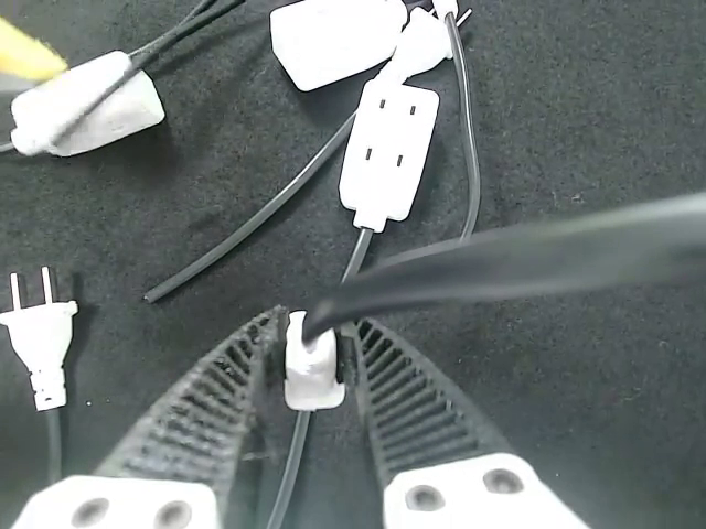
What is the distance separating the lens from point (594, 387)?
0.179m

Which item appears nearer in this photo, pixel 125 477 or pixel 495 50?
pixel 125 477

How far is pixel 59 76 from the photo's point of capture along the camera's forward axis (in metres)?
0.185

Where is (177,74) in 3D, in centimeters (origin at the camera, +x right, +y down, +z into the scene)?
(-7.5, -8.1, 22.4)

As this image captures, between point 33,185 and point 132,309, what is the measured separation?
72 millimetres

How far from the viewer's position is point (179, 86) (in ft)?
0.728

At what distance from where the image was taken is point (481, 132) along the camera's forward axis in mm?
208

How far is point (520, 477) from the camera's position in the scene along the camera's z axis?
3.12 inches

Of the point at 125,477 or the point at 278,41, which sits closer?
the point at 125,477

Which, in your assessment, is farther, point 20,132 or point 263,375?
point 20,132

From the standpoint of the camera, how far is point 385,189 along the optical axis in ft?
0.609

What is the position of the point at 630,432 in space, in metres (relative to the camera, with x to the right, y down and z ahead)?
(0.099, 0.061, 0.175)

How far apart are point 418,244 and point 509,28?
0.350ft

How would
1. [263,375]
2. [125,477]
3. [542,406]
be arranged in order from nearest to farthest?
[125,477] → [263,375] → [542,406]

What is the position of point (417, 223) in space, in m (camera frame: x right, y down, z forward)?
(0.028, -0.014, 0.199)

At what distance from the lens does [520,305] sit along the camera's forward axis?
18.8cm

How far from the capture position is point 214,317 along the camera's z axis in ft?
0.636

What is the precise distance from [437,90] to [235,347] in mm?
149

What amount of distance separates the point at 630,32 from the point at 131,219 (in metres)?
0.226

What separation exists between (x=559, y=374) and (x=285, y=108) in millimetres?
152

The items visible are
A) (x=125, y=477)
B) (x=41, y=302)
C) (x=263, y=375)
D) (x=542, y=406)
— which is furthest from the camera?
(x=41, y=302)

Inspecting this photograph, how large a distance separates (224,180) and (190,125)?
31mm

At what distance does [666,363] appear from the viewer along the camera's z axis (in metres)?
0.180
